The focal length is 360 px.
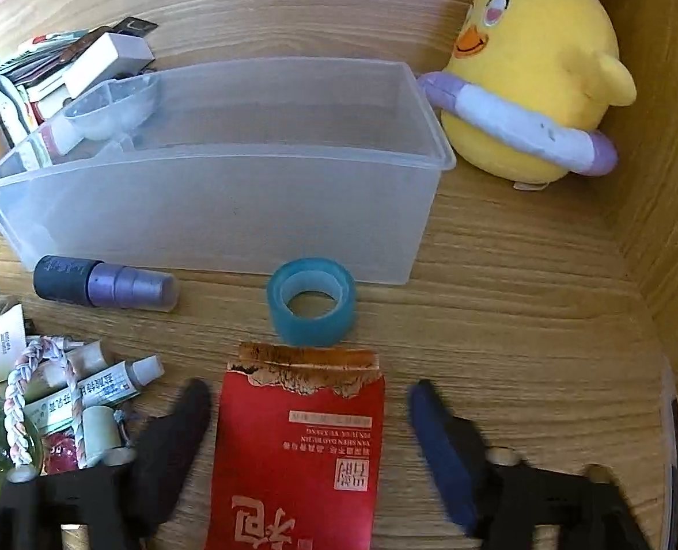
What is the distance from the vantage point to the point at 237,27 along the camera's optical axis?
283mm

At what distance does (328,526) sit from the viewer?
85 millimetres

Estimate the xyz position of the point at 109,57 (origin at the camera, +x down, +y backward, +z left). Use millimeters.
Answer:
(-209, -234, 206)

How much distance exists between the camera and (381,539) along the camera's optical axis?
0.10m

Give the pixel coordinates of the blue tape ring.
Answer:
(312,301)

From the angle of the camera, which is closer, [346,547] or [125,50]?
[346,547]

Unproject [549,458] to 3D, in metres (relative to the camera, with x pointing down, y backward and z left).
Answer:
(0.075, -0.116, -0.091)

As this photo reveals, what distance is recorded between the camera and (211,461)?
0.377ft

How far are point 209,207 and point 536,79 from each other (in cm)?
19.7

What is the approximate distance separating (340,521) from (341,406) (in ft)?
0.12

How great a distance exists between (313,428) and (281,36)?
345 millimetres

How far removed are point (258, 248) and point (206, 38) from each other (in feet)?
0.92

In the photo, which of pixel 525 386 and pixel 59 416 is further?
pixel 525 386

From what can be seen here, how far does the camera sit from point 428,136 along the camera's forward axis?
145 mm

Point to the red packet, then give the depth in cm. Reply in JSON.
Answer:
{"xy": [298, 491], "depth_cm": 9.0}

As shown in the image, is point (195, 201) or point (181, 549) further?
point (195, 201)

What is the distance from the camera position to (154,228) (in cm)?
15.4

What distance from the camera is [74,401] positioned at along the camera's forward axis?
0.358ft

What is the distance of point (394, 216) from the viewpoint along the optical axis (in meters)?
0.14
